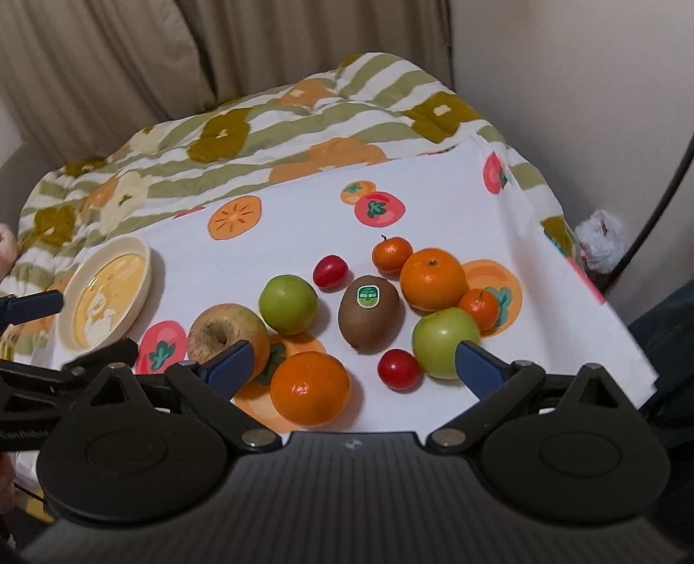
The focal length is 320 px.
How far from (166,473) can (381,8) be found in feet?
4.909

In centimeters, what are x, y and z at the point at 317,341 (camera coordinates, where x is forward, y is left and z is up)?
(28.7, 3.1, -6.8)

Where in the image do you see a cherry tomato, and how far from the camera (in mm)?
[398, 369], 236 mm

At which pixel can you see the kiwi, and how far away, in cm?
(369, 317), 25.7 cm

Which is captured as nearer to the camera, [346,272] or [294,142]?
[346,272]

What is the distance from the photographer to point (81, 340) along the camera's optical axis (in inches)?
12.60

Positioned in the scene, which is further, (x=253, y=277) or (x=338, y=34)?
(x=338, y=34)

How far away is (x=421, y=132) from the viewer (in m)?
0.777

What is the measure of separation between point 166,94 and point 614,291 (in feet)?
5.561

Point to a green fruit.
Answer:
(287,304)

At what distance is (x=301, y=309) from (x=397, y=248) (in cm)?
10.5

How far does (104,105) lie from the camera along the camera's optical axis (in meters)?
1.032

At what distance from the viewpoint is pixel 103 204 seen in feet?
2.907

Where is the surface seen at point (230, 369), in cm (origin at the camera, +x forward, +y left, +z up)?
(10.8, 4.4, -3.7)

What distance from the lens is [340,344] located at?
0.924 ft

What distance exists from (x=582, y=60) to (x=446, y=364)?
0.785 metres

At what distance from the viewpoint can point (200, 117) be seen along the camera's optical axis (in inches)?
40.44

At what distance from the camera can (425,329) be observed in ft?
0.759

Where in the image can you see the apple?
(226, 332)

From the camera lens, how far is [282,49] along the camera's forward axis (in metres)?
1.114

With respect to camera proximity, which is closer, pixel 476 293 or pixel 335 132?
pixel 476 293

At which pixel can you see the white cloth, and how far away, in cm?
(434, 174), 40.6 cm
